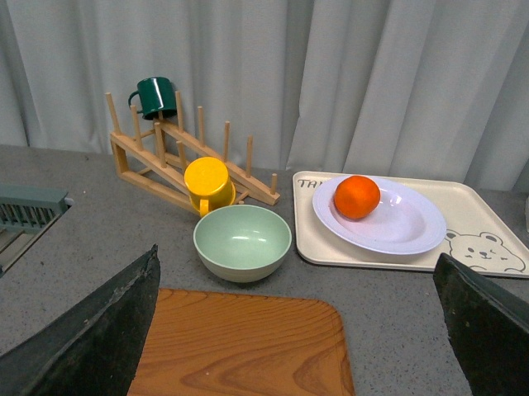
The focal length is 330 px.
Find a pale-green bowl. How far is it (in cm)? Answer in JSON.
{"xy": [241, 241], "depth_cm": 52.1}
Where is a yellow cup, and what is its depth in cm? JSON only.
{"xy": [208, 184], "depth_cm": 49.6}
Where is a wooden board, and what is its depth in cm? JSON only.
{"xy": [249, 341], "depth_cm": 37.5}
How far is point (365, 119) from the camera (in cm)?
65.7
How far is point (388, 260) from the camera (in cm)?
51.7
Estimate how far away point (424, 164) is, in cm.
72.1
